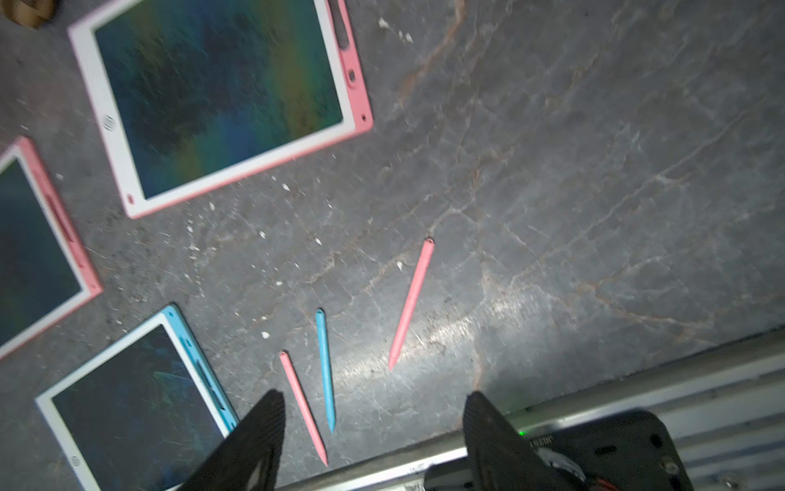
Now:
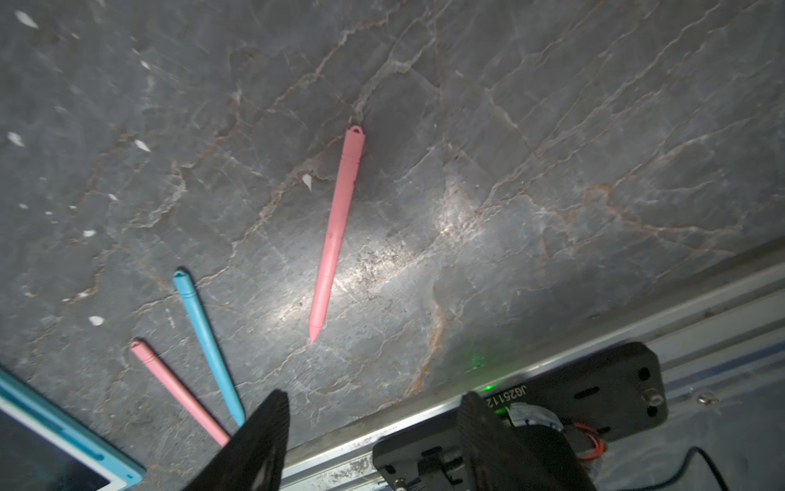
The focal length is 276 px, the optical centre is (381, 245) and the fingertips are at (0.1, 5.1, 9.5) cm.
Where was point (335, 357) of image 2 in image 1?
[403, 385]
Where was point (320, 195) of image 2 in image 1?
[406, 274]
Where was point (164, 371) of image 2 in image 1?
[293, 376]
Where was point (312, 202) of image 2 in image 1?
[401, 277]
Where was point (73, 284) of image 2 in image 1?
[261, 311]
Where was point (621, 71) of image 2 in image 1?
[588, 218]
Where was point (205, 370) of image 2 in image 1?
[317, 379]
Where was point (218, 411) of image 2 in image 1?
[318, 414]
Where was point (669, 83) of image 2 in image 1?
[622, 225]
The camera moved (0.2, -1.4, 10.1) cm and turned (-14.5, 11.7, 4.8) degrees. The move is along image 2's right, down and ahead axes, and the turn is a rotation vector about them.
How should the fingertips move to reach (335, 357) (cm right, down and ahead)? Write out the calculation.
Same point in image 1: (403, 385)
Lens distortion: small, but non-square pixels can throw off triangulation
Depth by eye ≈ 18.0 cm
Right of the camera ≈ -3.0 cm
Down from the camera ≈ 6.8 cm
From the fingertips = (right, down, depth) - fingertips = (-3.0, 6.8, 18.0) - (0.1, 5.1, 9.5) = (-3.1, 1.7, 8.5) cm
Is that point where the fingertips would close? no
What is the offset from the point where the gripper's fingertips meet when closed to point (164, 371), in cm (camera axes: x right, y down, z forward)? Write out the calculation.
Same point in image 1: (293, 376)
Lens distortion: small
Corrected for the turn = (293, 376) rotated by (14.5, -11.7, -4.8) degrees = (246, 314)
Parallax in x = 246 - 164 = 82 px
Pixels from centre = 246 - 381 = -135 px
Depth = (focal length · move right - pixels from centre · move ahead) / parallax = (276 · 0.2 - (-135) · 10.1) / 82 = (55.2 - (-1363.5)) / 82 = 1418.7 / 82 = 17.3 cm
Right of the camera ≈ -13.6 cm
Down from the camera ≈ 7.4 cm
From the fingertips = (right, down, depth) - fingertips = (-13.6, 7.4, 17.3) - (0.1, 5.1, 9.5) = (-13.7, 2.3, 7.8) cm
Is that point where the fingertips would close? no
